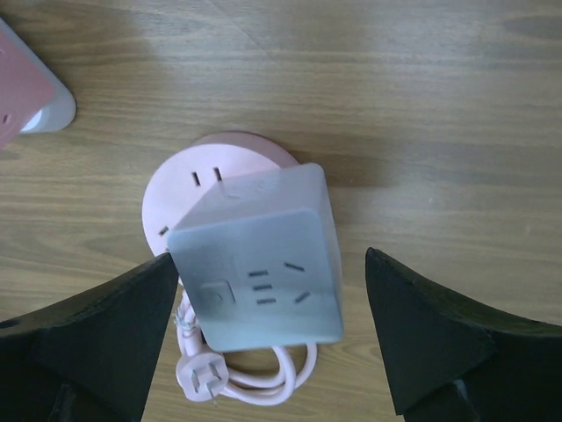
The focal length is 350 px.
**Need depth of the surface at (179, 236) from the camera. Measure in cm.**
12.8cm

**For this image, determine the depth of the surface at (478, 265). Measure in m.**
0.208m

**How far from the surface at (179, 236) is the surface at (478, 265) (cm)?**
17.7cm

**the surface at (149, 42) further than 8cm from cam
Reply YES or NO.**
YES

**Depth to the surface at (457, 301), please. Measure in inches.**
3.5in

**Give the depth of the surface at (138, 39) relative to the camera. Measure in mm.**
185mm

